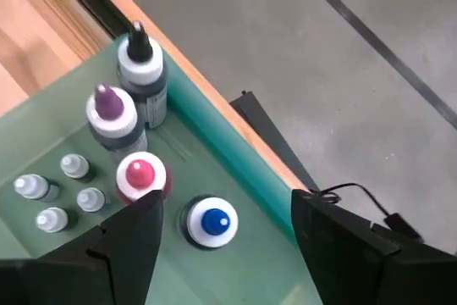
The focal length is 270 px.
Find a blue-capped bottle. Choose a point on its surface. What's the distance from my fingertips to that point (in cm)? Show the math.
Where the fingertips would meet: at (231, 200), depth ≈ 10.9 cm
Blue-capped bottle: at (212, 222), depth ≈ 14.3 cm
Forward = object depth - fingertip depth = 14.3 - 10.9 = 3.4 cm
Right of the fingertips ≈ -0.6 cm
Down from the fingertips ≈ 1.7 cm
Straight-line distance = √(forward² + right² + down²) = √(3.4² + (-0.6)² + 1.7²) = 3.8 cm
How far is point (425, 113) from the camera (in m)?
1.223
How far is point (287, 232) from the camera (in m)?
0.250
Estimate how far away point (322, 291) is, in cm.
8.2
